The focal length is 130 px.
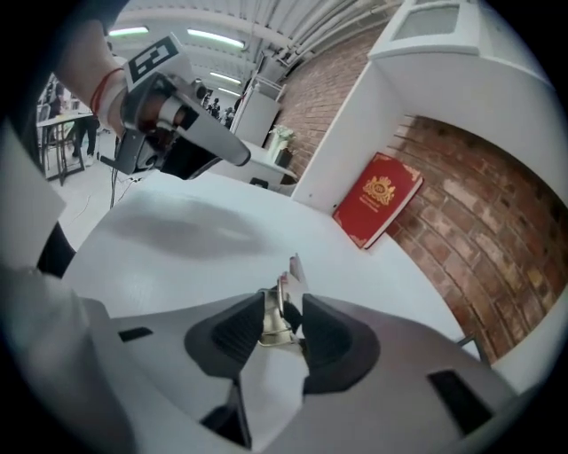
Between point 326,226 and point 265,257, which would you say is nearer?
point 265,257

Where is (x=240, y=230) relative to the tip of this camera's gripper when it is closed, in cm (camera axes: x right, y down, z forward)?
(-6.6, -4.9, 9.7)

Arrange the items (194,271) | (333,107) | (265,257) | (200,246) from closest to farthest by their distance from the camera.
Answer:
1. (194,271)
2. (200,246)
3. (265,257)
4. (333,107)

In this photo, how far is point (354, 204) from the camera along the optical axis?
16.05 inches

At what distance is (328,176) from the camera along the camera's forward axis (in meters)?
0.40

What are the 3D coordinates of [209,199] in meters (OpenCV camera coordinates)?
(-0.143, -0.052, 0.227)

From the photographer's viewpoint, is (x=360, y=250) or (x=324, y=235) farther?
(x=360, y=250)

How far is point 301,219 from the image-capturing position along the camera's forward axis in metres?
0.34

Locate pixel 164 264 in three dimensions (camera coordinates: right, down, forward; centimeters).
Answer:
(-12.6, 3.9, 10.7)

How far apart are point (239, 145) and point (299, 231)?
20.6 cm

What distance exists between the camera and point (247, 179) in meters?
0.86

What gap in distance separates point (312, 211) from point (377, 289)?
0.946 ft

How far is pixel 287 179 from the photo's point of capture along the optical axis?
3.198 ft

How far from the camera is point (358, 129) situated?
316mm

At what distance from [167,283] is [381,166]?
52.6 cm

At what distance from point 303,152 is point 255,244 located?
105.4 centimetres

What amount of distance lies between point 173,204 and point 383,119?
60.6cm

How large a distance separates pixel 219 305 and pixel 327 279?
0.17m

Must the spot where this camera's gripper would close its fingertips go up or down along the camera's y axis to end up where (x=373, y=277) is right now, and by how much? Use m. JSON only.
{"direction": "down", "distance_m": 0.067}

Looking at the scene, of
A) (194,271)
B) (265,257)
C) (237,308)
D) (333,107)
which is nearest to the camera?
(237,308)

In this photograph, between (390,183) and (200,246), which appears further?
(390,183)

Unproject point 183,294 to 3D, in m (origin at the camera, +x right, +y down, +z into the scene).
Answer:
(-0.095, 0.062, 0.097)

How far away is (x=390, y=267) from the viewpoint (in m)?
0.32

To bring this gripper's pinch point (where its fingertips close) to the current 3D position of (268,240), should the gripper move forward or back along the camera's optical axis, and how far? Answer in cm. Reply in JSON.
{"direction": "forward", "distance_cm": 11.0}

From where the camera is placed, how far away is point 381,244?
1.175 feet

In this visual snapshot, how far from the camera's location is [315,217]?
398 mm

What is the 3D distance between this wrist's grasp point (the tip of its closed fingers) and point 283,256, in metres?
0.10
